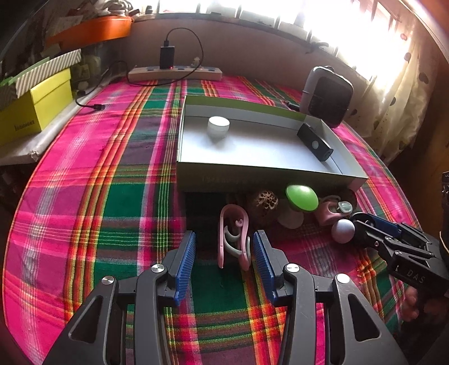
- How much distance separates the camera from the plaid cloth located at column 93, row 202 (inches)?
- 5 inches
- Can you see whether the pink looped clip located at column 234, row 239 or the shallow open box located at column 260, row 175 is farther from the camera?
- the shallow open box
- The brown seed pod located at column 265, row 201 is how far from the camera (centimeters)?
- 13 centimeters
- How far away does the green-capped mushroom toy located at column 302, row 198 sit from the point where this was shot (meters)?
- 0.14 meters
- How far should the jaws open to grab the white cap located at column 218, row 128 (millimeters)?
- 26 millimeters
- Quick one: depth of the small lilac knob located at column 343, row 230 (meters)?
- 0.14 meters
